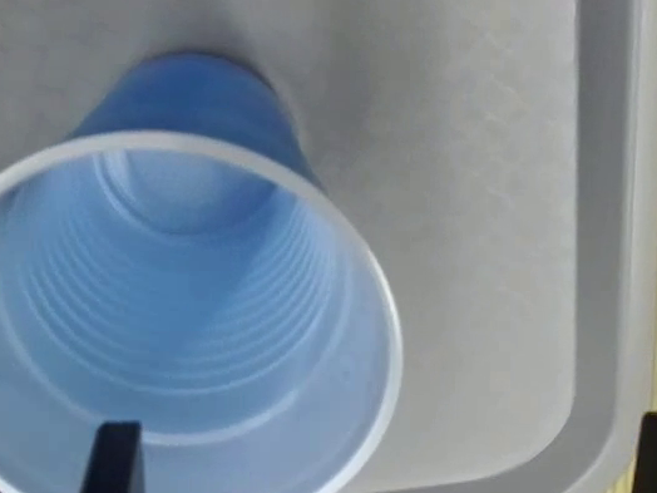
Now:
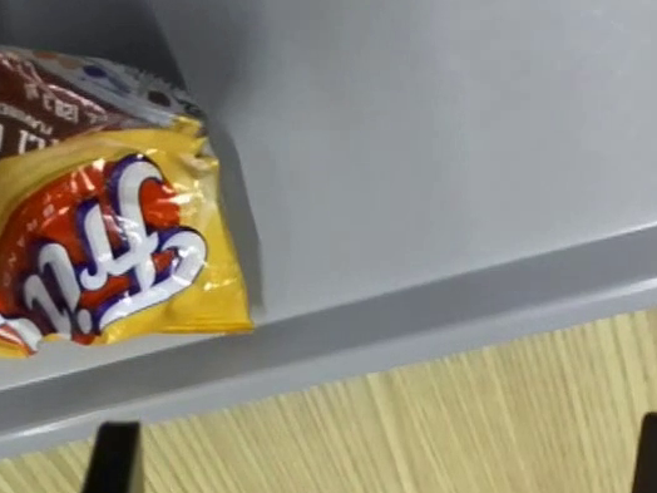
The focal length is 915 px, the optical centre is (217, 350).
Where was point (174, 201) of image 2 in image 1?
hidden
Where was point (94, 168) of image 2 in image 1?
out of view
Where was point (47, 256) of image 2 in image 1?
out of view
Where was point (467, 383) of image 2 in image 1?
out of view
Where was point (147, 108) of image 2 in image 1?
hidden
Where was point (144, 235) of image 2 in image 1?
hidden
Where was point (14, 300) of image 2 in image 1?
out of view
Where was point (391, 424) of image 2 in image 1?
out of view
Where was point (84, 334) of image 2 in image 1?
out of view
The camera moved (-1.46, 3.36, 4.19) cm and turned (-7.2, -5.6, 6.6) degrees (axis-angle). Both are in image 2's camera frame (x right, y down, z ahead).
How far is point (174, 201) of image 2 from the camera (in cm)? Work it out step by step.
Same point in image 1: hidden, so can't triangulate
Estimated depth ≈ 26.9 cm
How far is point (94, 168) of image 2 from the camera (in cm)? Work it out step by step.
Same point in image 1: out of view, so can't triangulate
Estimated depth ≈ 26.2 cm
